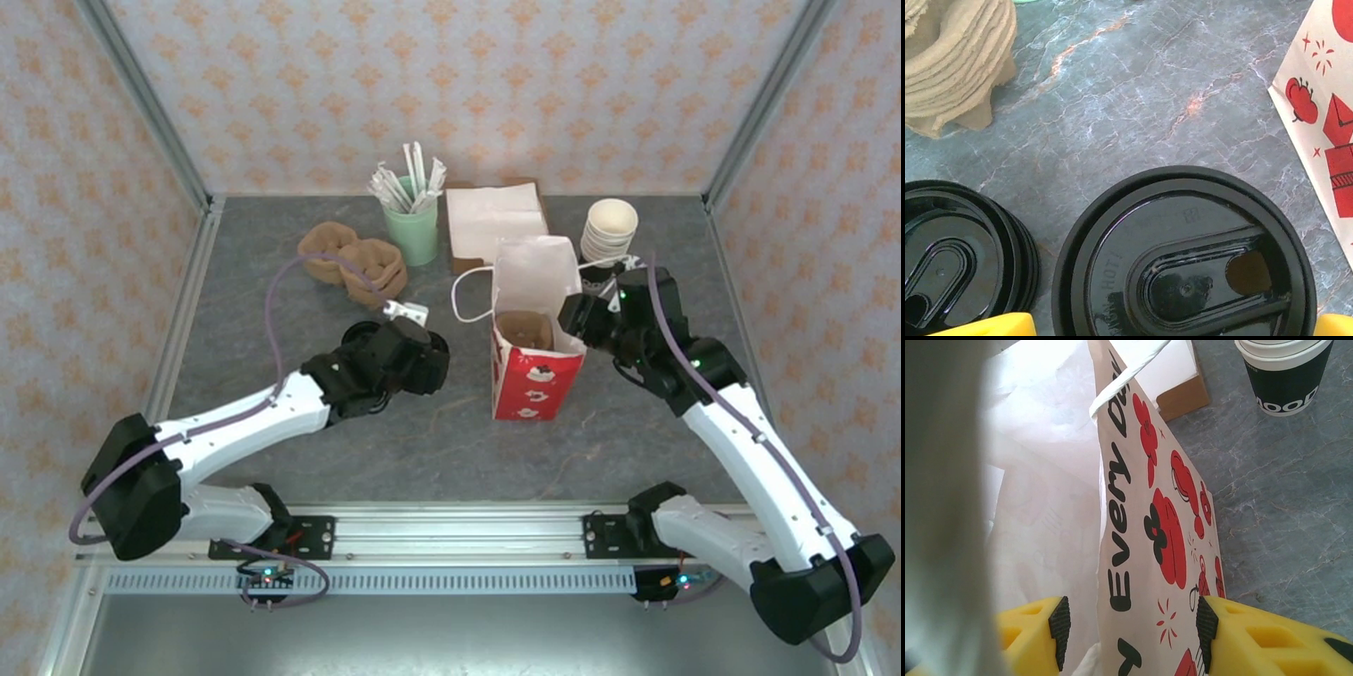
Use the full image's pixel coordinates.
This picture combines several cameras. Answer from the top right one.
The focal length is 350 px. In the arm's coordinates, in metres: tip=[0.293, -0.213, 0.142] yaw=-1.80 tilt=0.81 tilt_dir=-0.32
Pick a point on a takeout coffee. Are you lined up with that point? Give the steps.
Takeout coffee: at (1187, 290)
Where the gripper would land if it went straight down: (1170, 331)
Error right in the picture ≈ 0.006 m
Error up in the picture ≈ 0.012 m
Picture right, in the arm's axes = (cos(yaw), sin(yaw)) = (cos(-1.80), sin(-1.80)) = (-0.227, -0.974)
Picture up, in the arm's axes = (-sin(yaw), cos(yaw)) = (0.974, -0.227)
Move = error right × picture right + error up × picture up = 0.006 × (-0.227, -0.974) + 0.012 × (0.974, -0.227) = (0.010, -0.009) m
Target = tip + move = (0.293, -0.213) + (0.010, -0.009) = (0.303, -0.222) m
Length of the move = √(0.010² + (-0.009)²) = 0.013 m
Lined up (within 0.02 m)? 0.013 < 0.02, so yes
